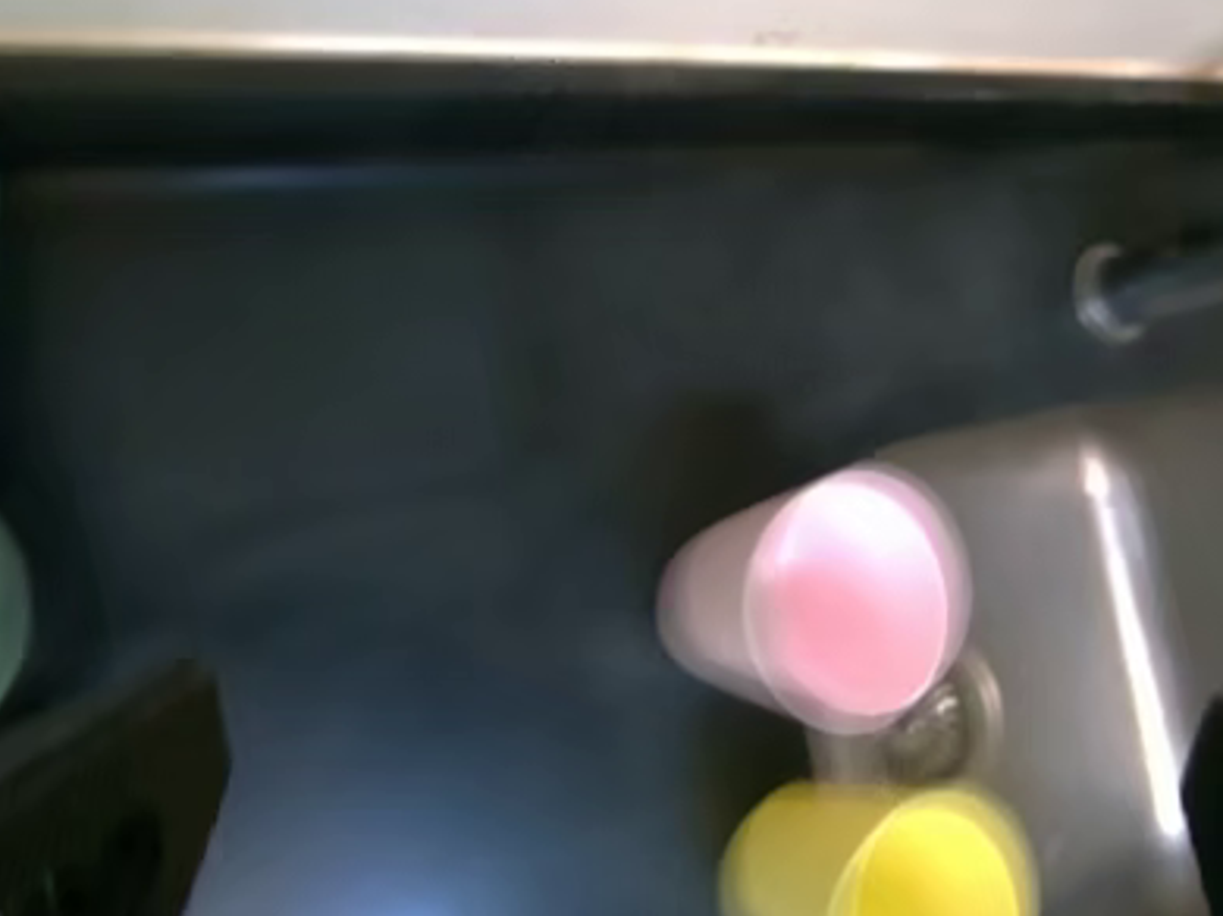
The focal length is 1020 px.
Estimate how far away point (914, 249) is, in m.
0.467
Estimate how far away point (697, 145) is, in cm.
40.7
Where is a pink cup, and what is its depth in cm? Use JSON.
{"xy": [816, 588], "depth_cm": 32.4}
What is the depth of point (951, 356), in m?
0.468
